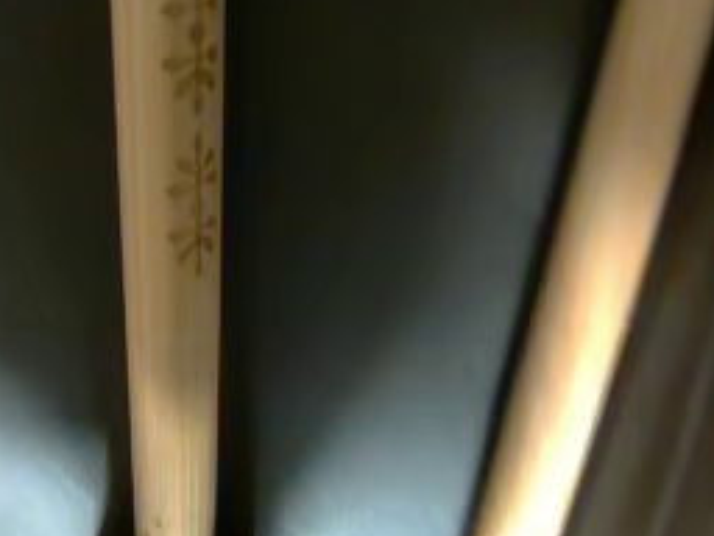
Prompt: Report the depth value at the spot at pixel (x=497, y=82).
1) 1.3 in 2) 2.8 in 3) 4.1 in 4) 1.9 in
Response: 2

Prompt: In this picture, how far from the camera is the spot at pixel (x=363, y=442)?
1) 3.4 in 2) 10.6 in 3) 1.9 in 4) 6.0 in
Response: 1

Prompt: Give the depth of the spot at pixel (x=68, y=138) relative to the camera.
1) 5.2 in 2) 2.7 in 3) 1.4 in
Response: 2

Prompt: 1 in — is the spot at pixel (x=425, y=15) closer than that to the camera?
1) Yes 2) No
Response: 2

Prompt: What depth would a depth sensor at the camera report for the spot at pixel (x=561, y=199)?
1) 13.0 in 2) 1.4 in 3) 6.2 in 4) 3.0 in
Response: 4

